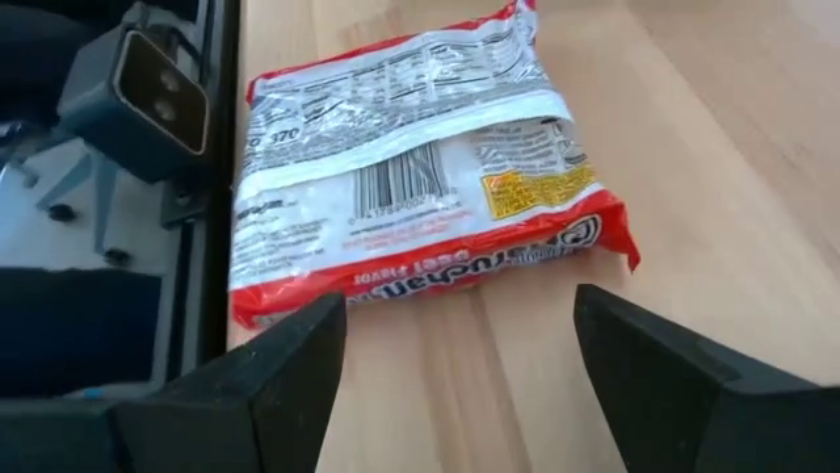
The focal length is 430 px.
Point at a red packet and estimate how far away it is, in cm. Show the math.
Position in the image: (414, 178)
Endpoints: (238, 188), (574, 134)
Span in pixels = sqrt((574 - 238)^2 + (188 - 134)^2) = 340 px
Actual span: about 11.0 cm
Depth = focal length * actual span / span in pixels = 430 * 11.0 / 340 = 13.9 cm
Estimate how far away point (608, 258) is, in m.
0.123
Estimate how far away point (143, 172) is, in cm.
17.7
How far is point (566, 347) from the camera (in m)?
0.113
